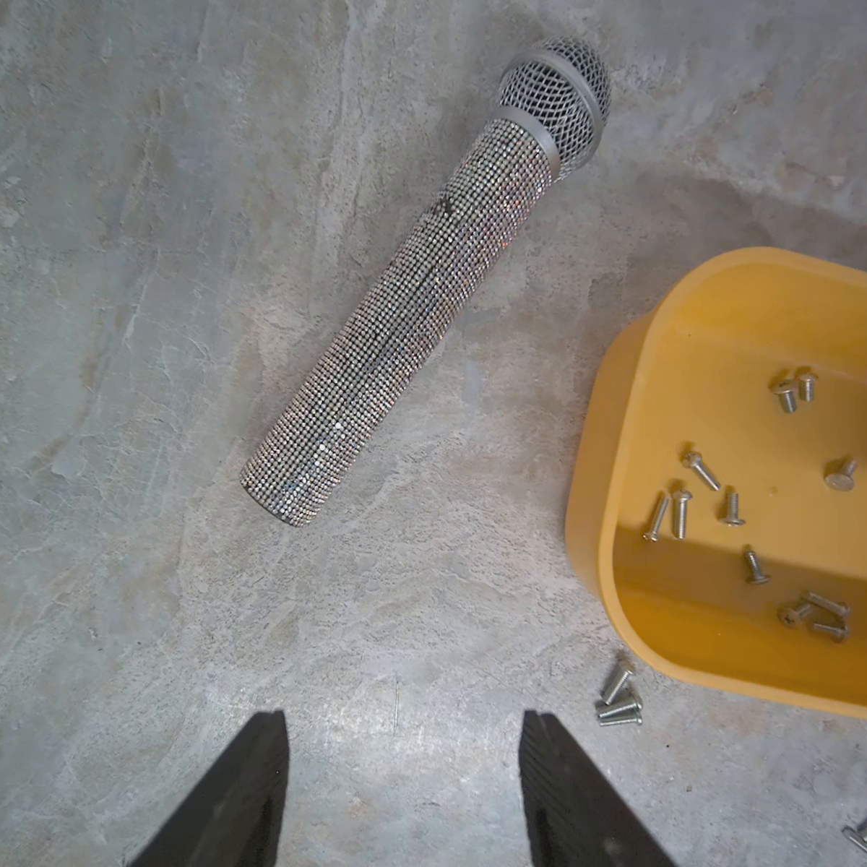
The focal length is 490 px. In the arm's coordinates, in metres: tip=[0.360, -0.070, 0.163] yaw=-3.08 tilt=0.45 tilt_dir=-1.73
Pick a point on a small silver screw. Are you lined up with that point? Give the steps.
Small silver screw: pixel (693, 462)
Where the gripper would land: (379, 547)
Offset right in the picture: about 0.159 m
Offset up in the picture: about 0.039 m
Picture right, in the arm's axes = (cos(yaw), sin(yaw)) = (cos(-3.08), sin(-3.08)) = (-0.998, -0.062)
Picture up, in the arm's axes = (-sin(yaw), cos(yaw)) = (0.062, -0.998)
Move = offset right * picture right + offset up * picture up = 0.159 * (-0.998, -0.062) + 0.039 * (0.062, -0.998) = (-0.156, -0.049) m
New position = tip + move = (0.360, -0.070) + (-0.156, -0.049) = (0.204, -0.119) m
Distance to move = sqrt((-0.156)^2 + (-0.049)^2) = 0.164 m
Lined up (within 0.02 m)? 0.164 >= 0.02, so no
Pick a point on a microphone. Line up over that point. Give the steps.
Microphone: pixel (538, 139)
Where the gripper would land: (379, 547)
Offset right in the picture: about 0.064 m
Offset up in the picture: about 0.166 m
Picture right, in the arm's axes = (cos(yaw), sin(yaw)) = (cos(-3.08), sin(-3.08)) = (-0.998, -0.062)
Picture up, in the arm's axes = (-sin(yaw), cos(yaw)) = (0.062, -0.998)
Move = offset right * picture right + offset up * picture up = 0.064 * (-0.998, -0.062) + 0.166 * (0.062, -0.998) = (-0.054, -0.170) m
New position = tip + move = (0.360, -0.070) + (-0.054, -0.170) = (0.306, -0.240) m
Distance to move = sqrt((-0.054)^2 + (-0.170)^2) = 0.178 m
Lined up to begin with (within 0.02 m)? 0.178 >= 0.02, so no
